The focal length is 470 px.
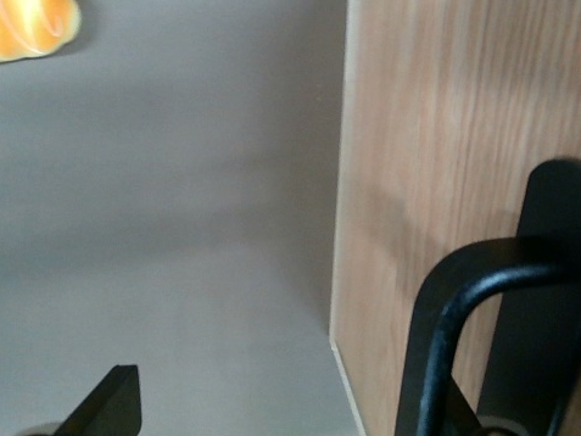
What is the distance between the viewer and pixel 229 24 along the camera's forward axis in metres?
0.319

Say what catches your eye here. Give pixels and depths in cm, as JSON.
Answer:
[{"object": "black bar handle", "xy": [441, 348], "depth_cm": 12.4}, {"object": "top drawer", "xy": [465, 80], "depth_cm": 17.8}]

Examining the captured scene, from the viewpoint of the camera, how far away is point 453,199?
194 mm

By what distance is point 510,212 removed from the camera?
15.4 cm

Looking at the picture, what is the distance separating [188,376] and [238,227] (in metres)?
0.156

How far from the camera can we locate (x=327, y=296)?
425 millimetres

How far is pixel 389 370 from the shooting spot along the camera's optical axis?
0.945 ft

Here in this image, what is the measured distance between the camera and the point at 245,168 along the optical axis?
363 mm

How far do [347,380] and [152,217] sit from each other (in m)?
0.203

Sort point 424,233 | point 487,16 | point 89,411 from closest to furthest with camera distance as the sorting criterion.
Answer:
point 89,411, point 487,16, point 424,233

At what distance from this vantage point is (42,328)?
0.395 meters

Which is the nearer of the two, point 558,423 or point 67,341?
point 558,423

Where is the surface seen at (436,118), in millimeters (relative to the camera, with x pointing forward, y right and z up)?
(205, 65, 44)

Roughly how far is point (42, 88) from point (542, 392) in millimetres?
332

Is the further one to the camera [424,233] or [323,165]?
[323,165]

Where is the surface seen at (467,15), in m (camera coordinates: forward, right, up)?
(0.174, 0.068, 0.077)

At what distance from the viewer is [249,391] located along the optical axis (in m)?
0.457

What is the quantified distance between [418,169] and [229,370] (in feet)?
0.967
